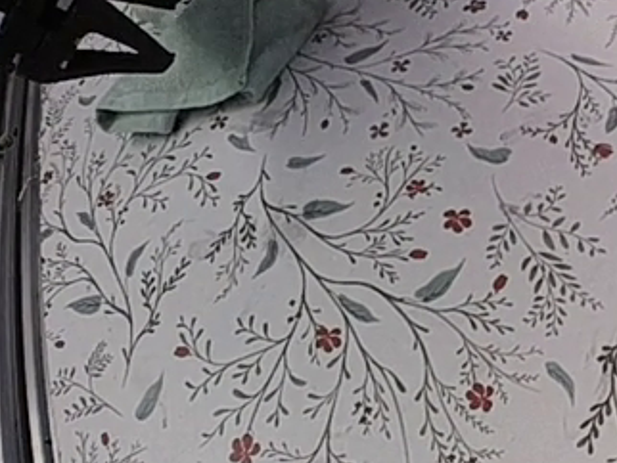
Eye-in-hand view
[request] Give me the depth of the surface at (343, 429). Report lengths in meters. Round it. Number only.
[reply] 0.31
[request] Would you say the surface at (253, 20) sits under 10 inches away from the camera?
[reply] nope
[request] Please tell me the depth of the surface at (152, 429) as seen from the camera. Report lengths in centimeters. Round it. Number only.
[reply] 35
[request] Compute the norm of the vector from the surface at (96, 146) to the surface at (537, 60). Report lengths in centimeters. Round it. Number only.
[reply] 36
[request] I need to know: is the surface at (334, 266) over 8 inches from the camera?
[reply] yep
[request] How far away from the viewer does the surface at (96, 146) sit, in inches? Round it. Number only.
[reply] 21
